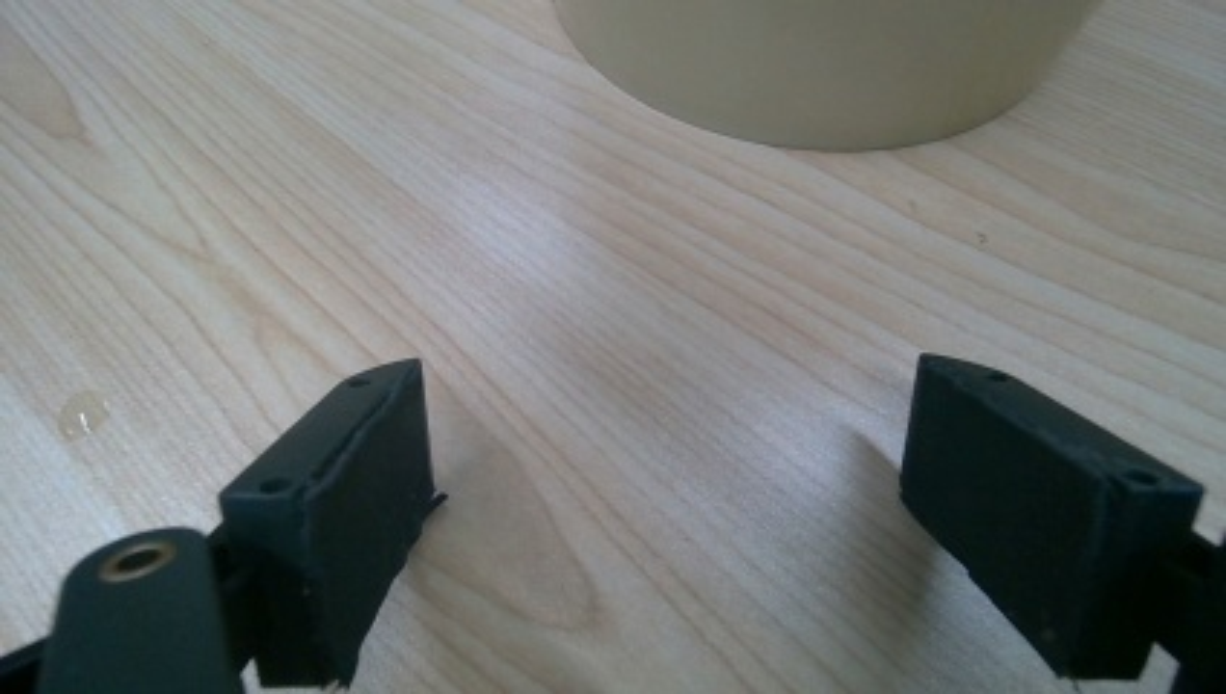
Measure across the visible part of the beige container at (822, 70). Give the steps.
True size ≈ 10.0 cm
Opposite edges: (605, 76), (1045, 76)
Size in the image = 1045 - 605 = 440 px
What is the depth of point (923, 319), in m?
0.12
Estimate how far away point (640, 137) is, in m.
0.14
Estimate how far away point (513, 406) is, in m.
0.11
